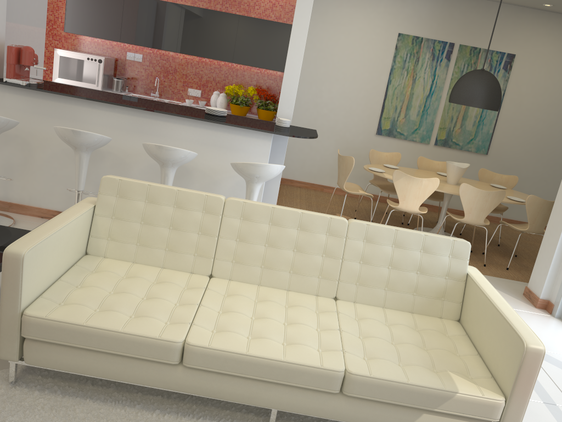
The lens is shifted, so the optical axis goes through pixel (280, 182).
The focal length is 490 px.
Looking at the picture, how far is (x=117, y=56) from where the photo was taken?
728 centimetres

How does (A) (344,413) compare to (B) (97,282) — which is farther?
(B) (97,282)

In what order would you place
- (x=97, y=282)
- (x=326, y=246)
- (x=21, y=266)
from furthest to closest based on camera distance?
(x=326, y=246)
(x=97, y=282)
(x=21, y=266)

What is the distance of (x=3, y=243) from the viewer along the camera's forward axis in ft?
9.87

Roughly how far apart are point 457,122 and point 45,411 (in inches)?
259

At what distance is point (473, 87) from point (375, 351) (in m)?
4.13

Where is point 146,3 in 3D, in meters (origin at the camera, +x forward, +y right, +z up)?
(6.76, -1.87, 2.48)

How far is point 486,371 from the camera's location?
8.27 feet

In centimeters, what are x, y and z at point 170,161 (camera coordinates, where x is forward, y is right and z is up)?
(391, -89, 16)

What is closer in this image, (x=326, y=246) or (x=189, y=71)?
(x=326, y=246)

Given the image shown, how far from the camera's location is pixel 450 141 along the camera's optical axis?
7.38 m

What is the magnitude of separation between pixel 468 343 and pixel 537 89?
567cm

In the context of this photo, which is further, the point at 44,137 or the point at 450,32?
the point at 450,32

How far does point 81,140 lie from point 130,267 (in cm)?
143

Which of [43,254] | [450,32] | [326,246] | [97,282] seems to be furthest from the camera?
[450,32]

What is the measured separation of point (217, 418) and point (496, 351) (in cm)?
147

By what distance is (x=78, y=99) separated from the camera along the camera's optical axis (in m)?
4.33

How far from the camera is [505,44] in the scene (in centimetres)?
705

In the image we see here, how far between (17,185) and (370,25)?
5076mm

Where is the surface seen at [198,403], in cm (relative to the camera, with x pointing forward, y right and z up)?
(254, -43, -115)

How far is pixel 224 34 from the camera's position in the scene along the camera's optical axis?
6818 millimetres

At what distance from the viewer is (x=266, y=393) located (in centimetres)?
235

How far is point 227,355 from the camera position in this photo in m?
2.30
